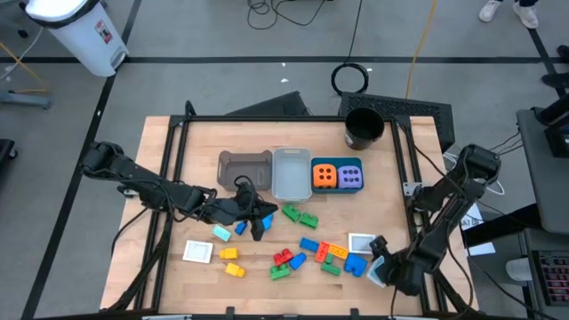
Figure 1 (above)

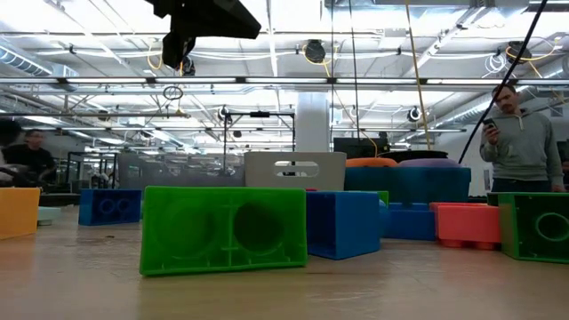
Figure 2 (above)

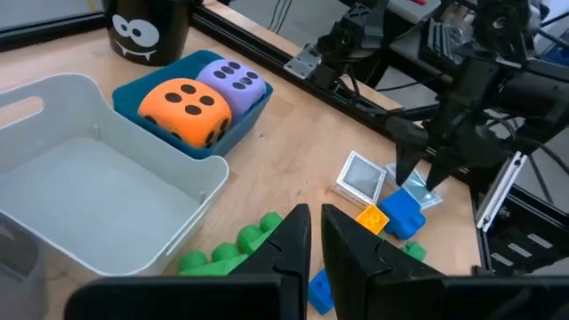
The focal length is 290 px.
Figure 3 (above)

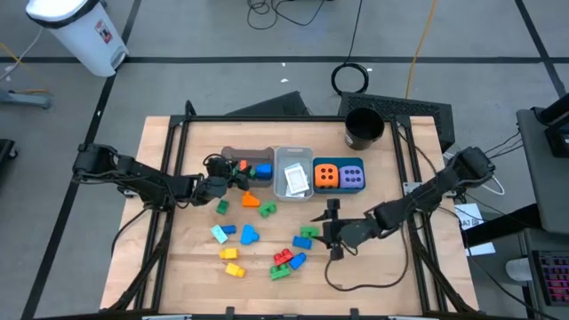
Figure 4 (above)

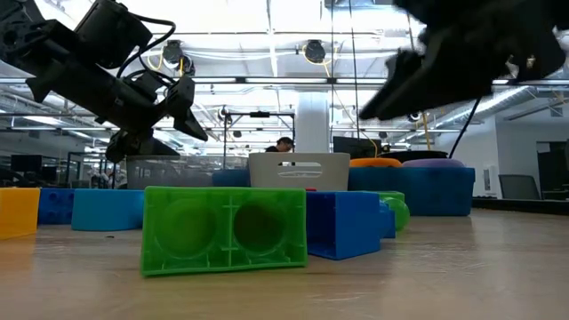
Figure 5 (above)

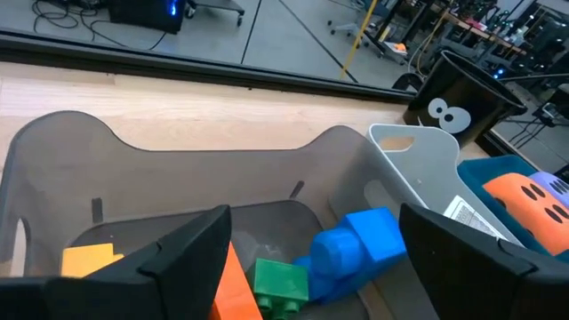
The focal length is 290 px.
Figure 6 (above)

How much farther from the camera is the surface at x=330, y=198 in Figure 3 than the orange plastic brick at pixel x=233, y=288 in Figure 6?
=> 26.5 cm
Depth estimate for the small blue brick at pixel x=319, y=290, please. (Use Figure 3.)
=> 28.9 cm
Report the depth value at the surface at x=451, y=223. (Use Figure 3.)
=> 47.6 cm
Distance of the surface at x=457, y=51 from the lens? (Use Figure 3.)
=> 40.0 cm
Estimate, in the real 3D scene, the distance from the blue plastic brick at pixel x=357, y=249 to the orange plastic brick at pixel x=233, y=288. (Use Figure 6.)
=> 7.2 cm
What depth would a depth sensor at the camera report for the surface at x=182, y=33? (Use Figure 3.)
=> 45.6 cm
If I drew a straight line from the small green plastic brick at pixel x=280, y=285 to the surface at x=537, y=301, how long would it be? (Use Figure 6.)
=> 13.0 cm
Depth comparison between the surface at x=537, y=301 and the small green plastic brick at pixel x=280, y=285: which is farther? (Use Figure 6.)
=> The small green plastic brick at pixel x=280, y=285
